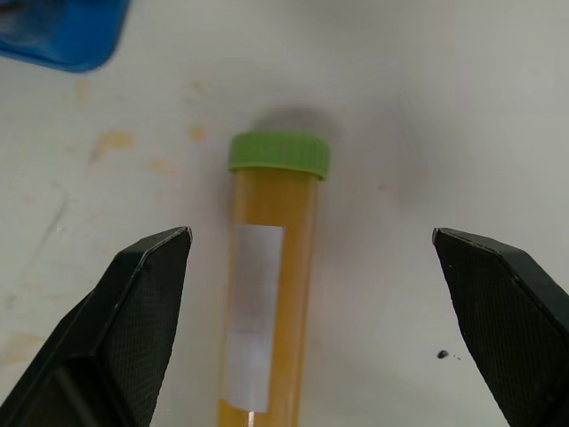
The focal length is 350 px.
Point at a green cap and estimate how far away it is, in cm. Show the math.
Position in the image: (300, 151)
Endpoints: (230, 147), (328, 157)
Span in pixels = √((328 - 230)² + (157 - 147)²) = 99 px
Actual span ≈ 3.5 cm
Depth = focal length · actual span / span in pixels = 350 · 3.5 / 99 = 12.4 cm
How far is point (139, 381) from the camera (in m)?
0.07
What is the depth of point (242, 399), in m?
0.12
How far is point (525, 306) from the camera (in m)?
0.06
